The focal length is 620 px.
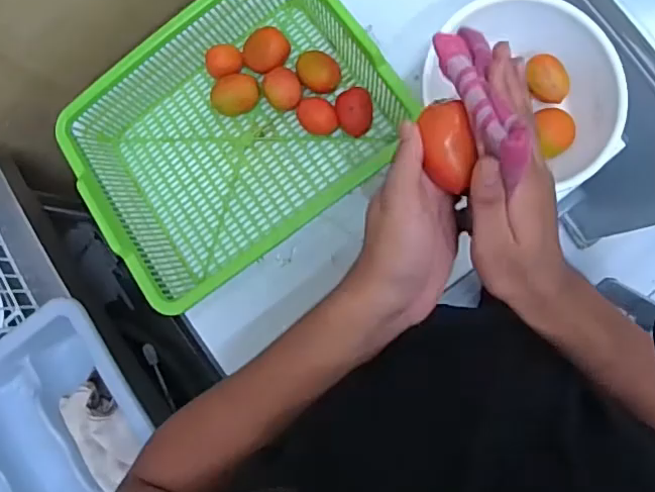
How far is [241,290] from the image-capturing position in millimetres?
705

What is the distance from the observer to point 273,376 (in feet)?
1.29

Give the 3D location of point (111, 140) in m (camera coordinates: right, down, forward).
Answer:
(-0.262, -0.127, 0.714)

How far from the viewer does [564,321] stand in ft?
1.29

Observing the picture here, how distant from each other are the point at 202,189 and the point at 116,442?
0.31 meters

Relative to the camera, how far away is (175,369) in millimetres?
913

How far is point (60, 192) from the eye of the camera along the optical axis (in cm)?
86.6

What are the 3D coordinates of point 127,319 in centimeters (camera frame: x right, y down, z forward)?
(-32.5, 12.2, 97.4)

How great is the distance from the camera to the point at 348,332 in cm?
38.2

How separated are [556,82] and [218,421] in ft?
1.57

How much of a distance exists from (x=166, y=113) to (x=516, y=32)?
1.352ft

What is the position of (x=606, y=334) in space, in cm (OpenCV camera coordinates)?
(19.1, 6.2, 39.2)

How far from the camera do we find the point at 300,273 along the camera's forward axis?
27.55 inches

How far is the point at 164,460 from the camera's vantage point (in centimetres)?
40.1

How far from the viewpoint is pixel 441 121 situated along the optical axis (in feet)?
1.26

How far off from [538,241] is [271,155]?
0.39 metres
